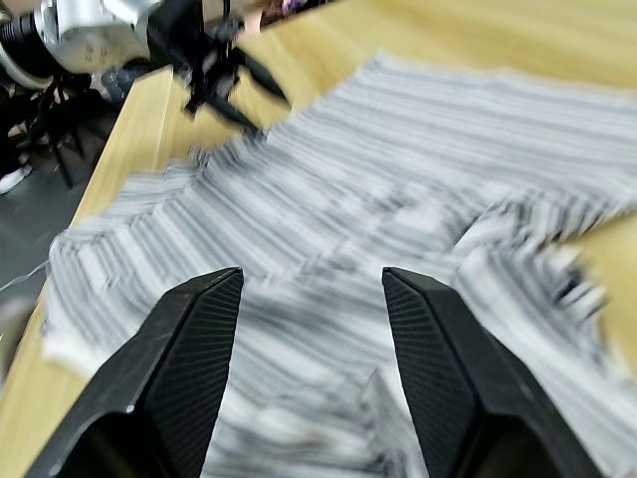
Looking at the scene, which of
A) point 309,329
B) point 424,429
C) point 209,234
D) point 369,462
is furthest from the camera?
point 209,234

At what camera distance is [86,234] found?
11.97 inches

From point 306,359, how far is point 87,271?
0.222 meters

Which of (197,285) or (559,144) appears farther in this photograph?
(559,144)

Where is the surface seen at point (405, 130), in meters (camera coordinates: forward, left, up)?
(0.291, -0.084, 0.121)

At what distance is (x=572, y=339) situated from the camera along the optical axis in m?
0.142

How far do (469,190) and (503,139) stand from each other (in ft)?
0.229

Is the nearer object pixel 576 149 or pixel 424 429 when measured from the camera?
pixel 424 429

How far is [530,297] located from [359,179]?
0.155 m

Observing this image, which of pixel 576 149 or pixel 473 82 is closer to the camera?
pixel 576 149

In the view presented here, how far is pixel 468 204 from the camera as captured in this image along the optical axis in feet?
0.686

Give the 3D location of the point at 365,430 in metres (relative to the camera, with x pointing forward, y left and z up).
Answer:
(0.139, -0.022, -0.080)

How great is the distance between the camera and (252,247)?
0.239 m

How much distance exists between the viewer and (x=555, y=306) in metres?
0.153

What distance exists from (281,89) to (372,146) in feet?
0.386

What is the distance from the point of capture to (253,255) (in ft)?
0.767

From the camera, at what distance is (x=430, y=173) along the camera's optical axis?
242 mm

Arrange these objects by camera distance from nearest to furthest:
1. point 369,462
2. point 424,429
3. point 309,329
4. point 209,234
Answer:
1. point 424,429
2. point 369,462
3. point 309,329
4. point 209,234

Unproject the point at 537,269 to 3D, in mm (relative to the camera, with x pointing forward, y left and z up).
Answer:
(166, -120, -7)

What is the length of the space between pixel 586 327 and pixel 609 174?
120mm

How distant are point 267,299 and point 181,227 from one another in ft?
0.439

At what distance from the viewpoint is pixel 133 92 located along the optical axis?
615 millimetres

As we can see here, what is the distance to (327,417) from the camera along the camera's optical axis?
0.480 ft
